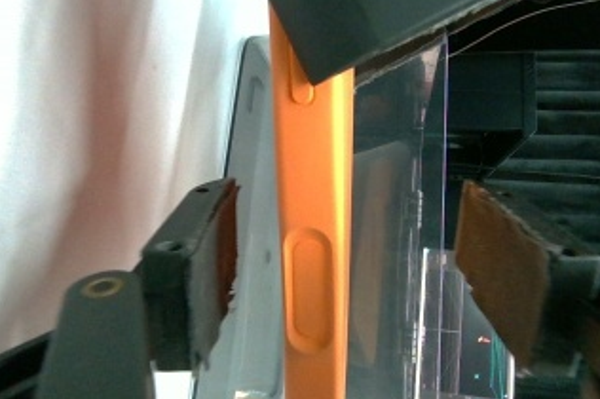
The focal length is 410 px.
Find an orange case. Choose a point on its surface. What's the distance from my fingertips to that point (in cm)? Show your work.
Where the fingertips would meet: at (339, 208), depth ≈ 11.2 cm
Orange case: at (312, 107), depth ≈ 6.3 cm
Forward = object depth − fingertip depth = 6.3 − 11.2 = -4.9 cm
Right of the fingertips ≈ -0.8 cm
Down from the fingertips ≈ -1.9 cm
Straight-line distance = √(forward² + right² + down²) = √((-4.9)² + (-0.8)² + (-1.9)²) = 5.3 cm
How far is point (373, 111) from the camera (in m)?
0.181
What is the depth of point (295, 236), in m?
0.070
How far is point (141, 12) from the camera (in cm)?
12.6
